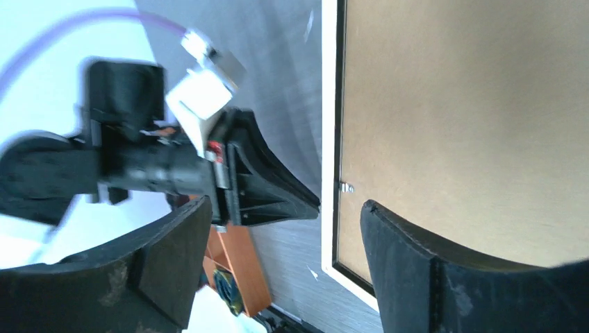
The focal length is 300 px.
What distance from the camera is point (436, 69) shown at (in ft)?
0.630

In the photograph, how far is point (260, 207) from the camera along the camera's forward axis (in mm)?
290

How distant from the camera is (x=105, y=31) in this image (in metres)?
0.613

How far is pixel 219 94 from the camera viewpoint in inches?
8.63

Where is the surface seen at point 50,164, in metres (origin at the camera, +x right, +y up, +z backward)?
(-0.180, 0.005, -0.223)

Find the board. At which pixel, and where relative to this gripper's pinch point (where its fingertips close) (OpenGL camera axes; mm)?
(473, 104), offset (115, 58, -33)

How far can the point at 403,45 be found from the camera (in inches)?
8.01

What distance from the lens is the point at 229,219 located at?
0.948 feet

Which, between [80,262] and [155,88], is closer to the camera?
[80,262]

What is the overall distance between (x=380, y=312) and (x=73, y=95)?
26.90 inches

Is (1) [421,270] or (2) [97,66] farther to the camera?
(2) [97,66]

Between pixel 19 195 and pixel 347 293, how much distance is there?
1.054ft

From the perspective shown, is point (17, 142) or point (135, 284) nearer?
point (135, 284)

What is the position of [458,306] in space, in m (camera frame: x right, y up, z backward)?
(0.037, -0.030, -0.066)

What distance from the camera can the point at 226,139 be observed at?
0.244m

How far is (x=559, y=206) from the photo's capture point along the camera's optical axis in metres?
0.165

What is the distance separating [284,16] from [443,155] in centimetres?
18.9

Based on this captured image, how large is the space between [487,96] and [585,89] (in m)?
0.041
